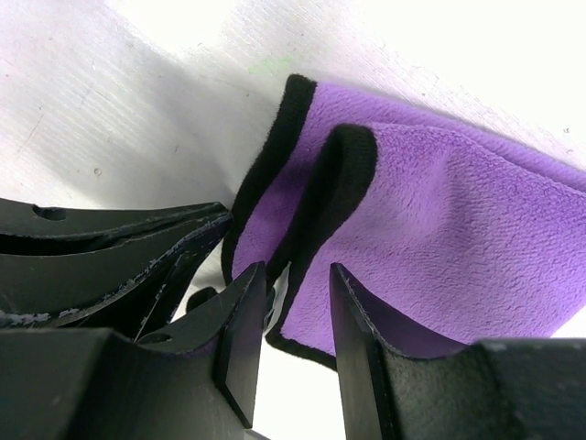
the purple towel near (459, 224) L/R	Right.
